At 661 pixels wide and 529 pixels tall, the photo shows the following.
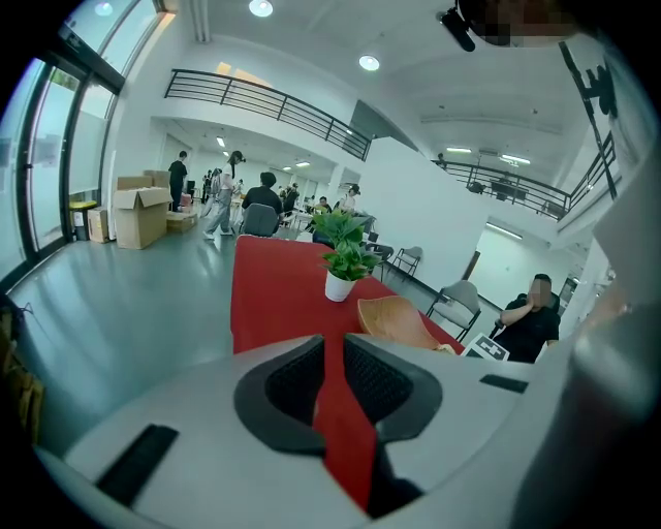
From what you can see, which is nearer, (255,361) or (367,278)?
(255,361)

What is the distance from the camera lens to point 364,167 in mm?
4274

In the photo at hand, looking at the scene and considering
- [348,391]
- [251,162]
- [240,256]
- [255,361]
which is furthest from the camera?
[251,162]

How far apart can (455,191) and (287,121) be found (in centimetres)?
426.2

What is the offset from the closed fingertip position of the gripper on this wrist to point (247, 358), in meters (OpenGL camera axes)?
(-0.054, 0.001, 0.040)

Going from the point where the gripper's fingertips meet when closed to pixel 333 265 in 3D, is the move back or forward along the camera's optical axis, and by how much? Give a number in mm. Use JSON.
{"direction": "forward", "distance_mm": 392}

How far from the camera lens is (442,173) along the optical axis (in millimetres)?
2763

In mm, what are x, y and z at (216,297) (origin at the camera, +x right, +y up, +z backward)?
(-1054, -325, -1216)

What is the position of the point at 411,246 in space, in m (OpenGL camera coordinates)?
(1.848, 0.351, -3.403)

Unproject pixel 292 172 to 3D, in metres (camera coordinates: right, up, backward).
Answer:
(-1.421, 3.237, -5.112)

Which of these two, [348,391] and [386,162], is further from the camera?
[386,162]

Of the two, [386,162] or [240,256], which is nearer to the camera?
[240,256]

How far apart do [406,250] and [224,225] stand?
3794 millimetres

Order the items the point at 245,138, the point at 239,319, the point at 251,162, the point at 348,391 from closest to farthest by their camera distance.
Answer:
the point at 348,391 → the point at 239,319 → the point at 245,138 → the point at 251,162

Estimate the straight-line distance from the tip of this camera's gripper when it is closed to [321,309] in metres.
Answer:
0.38

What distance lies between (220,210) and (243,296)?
265.7 centimetres

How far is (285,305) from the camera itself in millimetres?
444

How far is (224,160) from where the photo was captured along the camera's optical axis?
4122 mm

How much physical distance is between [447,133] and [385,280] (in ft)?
18.75

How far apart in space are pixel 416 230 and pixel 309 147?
3442 millimetres

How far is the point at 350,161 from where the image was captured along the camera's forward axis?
4.26 metres

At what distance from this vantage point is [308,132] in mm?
3351

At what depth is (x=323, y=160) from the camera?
13.653 ft

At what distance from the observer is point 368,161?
416.0cm

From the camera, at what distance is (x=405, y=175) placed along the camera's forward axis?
3374 millimetres

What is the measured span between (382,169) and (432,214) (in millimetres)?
1852

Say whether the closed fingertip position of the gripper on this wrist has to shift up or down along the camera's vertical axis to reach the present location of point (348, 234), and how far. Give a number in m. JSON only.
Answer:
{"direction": "up", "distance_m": 0.141}
